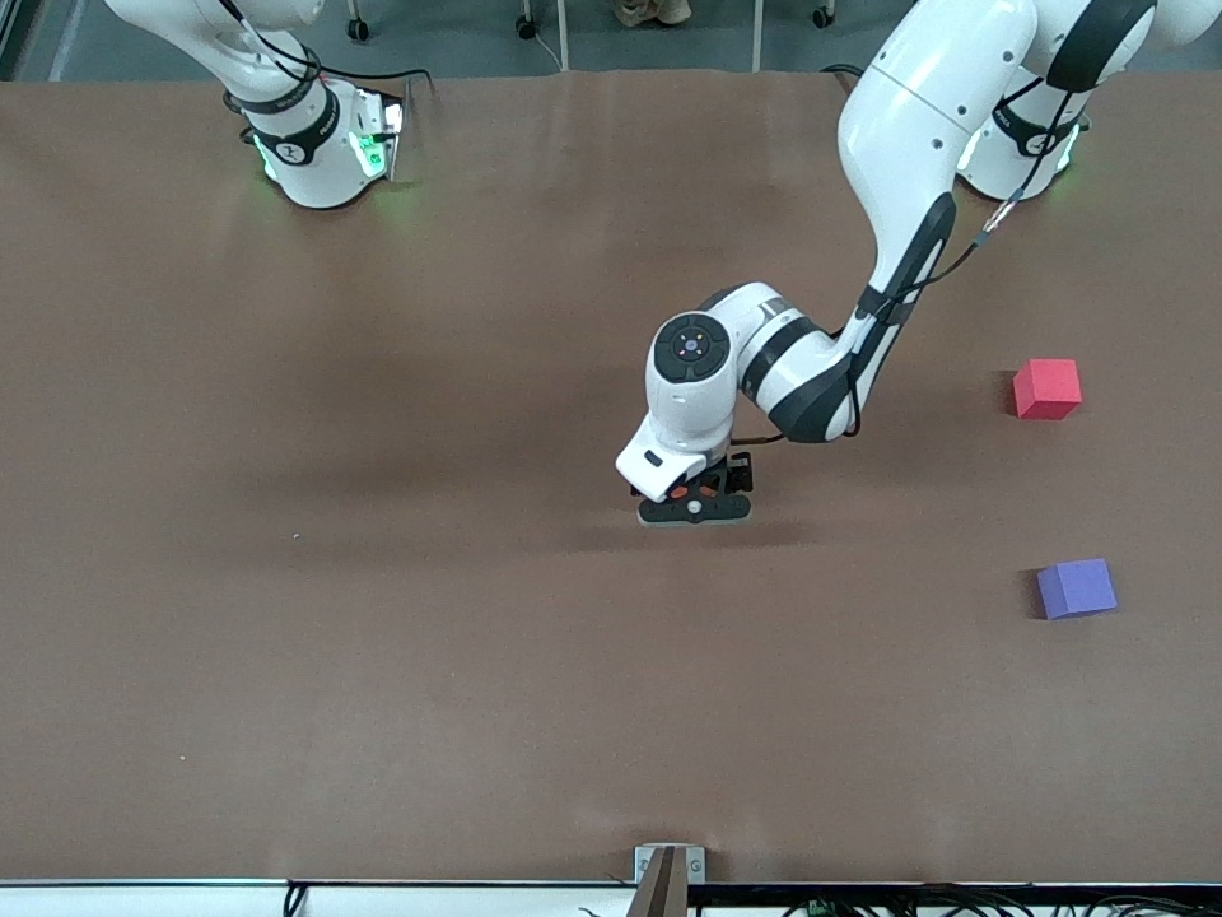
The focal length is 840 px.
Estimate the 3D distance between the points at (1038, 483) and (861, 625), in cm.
31.5
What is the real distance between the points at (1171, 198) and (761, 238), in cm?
62.7
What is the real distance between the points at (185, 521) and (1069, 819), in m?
1.167
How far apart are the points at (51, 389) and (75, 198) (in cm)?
33.5
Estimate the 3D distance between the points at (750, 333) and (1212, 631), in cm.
73.5
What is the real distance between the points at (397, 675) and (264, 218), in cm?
74.0
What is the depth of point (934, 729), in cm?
100.9
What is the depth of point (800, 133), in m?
1.325
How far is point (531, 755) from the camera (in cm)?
101.2
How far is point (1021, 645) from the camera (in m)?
1.045
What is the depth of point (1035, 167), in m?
1.215
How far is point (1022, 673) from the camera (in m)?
1.032
